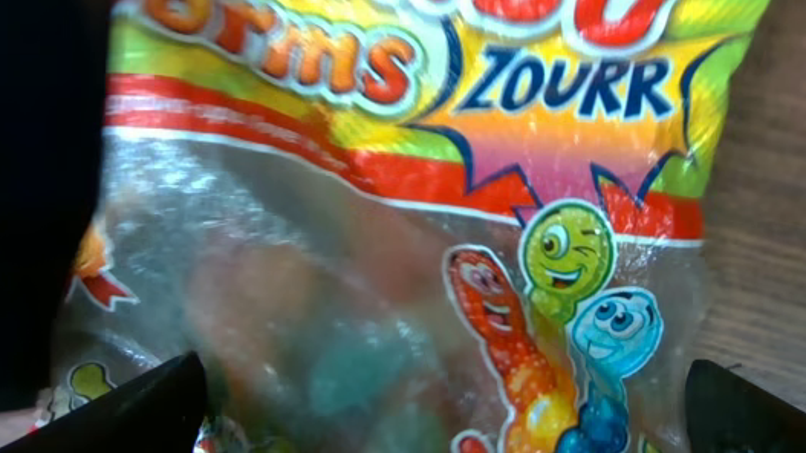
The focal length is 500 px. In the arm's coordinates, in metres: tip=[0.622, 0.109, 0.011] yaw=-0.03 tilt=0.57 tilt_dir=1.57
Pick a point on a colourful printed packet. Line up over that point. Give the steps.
Colourful printed packet: at (415, 112)
Spot straight below the gripper: (443, 375)
Offset right in the picture ≈ -0.007 m
Offset up in the picture ≈ 0.056 m
Picture right, in the arm's axes = (cos(yaw), sin(yaw)) = (cos(-0.03), sin(-0.03)) = (1.000, -0.030)
Picture up, in the arm's axes = (-sin(yaw), cos(yaw)) = (0.030, 1.000)
Move = offset right × picture right + offset up × picture up = -0.007 × (1.000, -0.030) + 0.056 × (0.030, 1.000) = (-0.005, 0.056) m
Target = tip + move = (0.622, 0.109) + (-0.005, 0.056) = (0.617, 0.165) m
Distance to move = √((-0.005)² + 0.056²) = 0.056 m
Lined up already (within 0.02 m)? 0.056 ≥ 0.02, so no
